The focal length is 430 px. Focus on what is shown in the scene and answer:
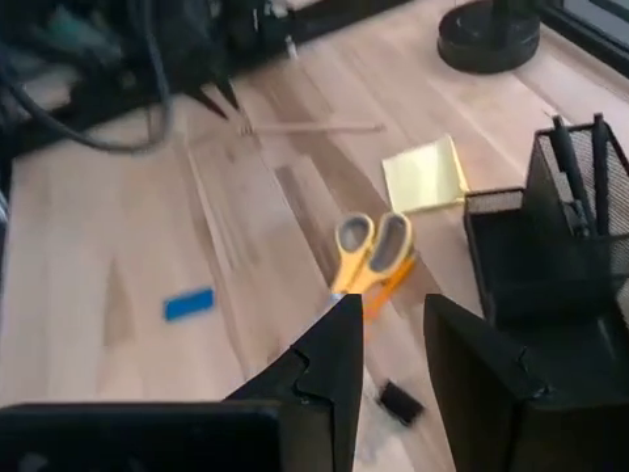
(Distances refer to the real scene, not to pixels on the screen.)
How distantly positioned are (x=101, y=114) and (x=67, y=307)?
29.8cm

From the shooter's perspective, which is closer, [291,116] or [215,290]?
[215,290]

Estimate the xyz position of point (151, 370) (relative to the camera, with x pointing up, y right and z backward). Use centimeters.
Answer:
(-11.6, -13.9, -38.0)

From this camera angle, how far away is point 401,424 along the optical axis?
30.2 cm

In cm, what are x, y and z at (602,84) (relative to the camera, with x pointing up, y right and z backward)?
(17.1, 32.4, -44.5)

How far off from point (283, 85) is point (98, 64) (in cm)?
24.0

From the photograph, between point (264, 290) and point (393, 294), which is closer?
point (393, 294)

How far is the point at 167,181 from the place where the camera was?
1.707 feet

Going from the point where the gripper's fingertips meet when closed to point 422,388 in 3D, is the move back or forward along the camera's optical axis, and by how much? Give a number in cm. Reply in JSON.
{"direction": "forward", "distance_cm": 20.6}

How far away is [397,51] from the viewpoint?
565 millimetres

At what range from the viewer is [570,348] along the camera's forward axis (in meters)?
0.299

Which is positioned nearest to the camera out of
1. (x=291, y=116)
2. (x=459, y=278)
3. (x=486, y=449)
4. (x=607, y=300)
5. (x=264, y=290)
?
(x=486, y=449)

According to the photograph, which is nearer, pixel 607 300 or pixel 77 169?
pixel 607 300

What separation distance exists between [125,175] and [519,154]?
1.506 ft

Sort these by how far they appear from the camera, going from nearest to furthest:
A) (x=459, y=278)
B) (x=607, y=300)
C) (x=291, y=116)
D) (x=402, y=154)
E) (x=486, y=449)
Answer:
1. (x=486, y=449)
2. (x=607, y=300)
3. (x=459, y=278)
4. (x=402, y=154)
5. (x=291, y=116)

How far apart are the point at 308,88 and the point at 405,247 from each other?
0.289m

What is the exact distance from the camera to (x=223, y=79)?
61.0cm

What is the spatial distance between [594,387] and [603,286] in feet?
0.237

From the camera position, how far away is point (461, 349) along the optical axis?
74 mm

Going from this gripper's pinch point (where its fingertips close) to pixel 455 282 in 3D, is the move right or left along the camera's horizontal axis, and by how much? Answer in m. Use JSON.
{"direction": "right", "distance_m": 0.099}

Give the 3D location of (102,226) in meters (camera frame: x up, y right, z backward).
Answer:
(0.011, -0.235, -0.501)

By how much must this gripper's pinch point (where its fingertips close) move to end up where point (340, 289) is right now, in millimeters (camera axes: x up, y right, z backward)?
(-28, 1, -263)

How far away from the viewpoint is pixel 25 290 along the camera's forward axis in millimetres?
472

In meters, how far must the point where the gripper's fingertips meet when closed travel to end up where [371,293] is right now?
0.264

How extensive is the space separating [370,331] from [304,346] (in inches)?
11.20

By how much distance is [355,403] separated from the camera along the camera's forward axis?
0.276 ft

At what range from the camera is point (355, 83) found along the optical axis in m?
0.546
